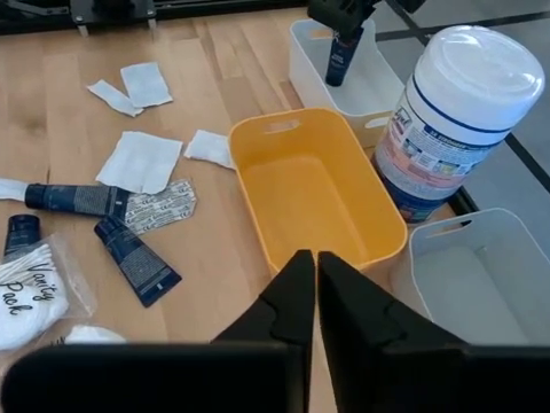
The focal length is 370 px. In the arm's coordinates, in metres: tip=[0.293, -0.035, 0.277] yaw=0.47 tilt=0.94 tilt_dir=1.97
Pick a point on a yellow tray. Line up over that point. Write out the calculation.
Yellow tray: pixel (320, 204)
Going straight down, the gripper lands at: (264, 389)
Offset right in the image ≈ 0.063 m
Offset up in the image ≈ 0.210 m
Image right, in the arm's axes = (cos(yaw), sin(yaw)) = (cos(0.47), sin(0.47)) = (0.892, 0.453)
Image up, in the arm's axes = (-sin(yaw), cos(yaw)) = (-0.453, 0.892)
Move = offset right · image right + offset up · image up = 0.063 · (0.892, 0.453) + 0.210 · (-0.453, 0.892) = (-0.039, 0.216) m
New position = tip + move = (0.293, -0.035) + (-0.039, 0.216) = (0.254, 0.181) m
Distance to move = √((-0.039)² + 0.216²) = 0.219 m
Lined up before moving (within 0.02 m)? 0.219 ≥ 0.02, so no
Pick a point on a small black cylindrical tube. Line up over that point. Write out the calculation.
Small black cylindrical tube: pixel (151, 277)
Going straight down, the gripper lands at: (264, 389)
Offset right in the image ≈ -0.122 m
Offset up in the image ≈ 0.104 m
Image right, in the arm's axes = (cos(yaw), sin(yaw)) = (cos(0.47), sin(0.47)) = (0.892, 0.453)
Image up, in the arm's axes = (-sin(yaw), cos(yaw)) = (-0.453, 0.892)
Move = offset right · image right + offset up · image up = -0.122 · (0.892, 0.453) + 0.104 · (-0.453, 0.892) = (-0.156, 0.038) m
New position = tip + move = (0.293, -0.035) + (-0.156, 0.038) = (0.137, 0.003) m
Distance to move = √((-0.156)² + 0.038²) = 0.161 m
Lined up before moving (within 0.02 m)? 0.161 ≥ 0.02, so no
